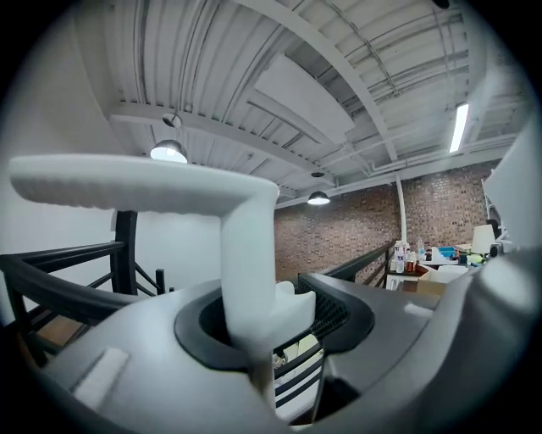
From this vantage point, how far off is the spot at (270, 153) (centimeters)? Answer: 253.3 centimeters
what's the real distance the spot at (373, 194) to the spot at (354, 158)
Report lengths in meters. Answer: 1.377 meters
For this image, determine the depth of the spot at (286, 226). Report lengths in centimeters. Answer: 592.8 centimeters
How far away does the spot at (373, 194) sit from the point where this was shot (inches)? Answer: 119.0 inches
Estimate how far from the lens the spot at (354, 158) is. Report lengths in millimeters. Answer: 2432 millimeters
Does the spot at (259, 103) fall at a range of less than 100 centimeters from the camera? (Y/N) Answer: N
